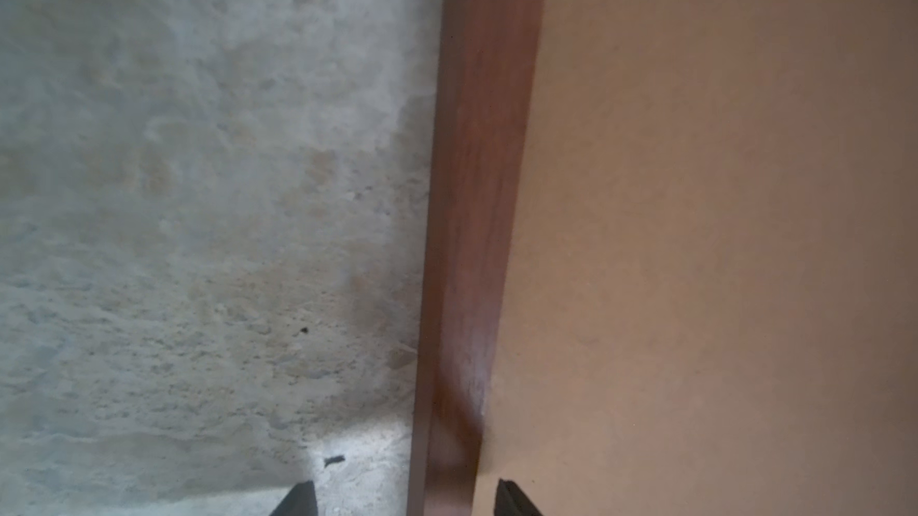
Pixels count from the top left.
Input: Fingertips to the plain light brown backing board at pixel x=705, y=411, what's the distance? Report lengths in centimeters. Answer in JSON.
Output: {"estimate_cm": 11.2}
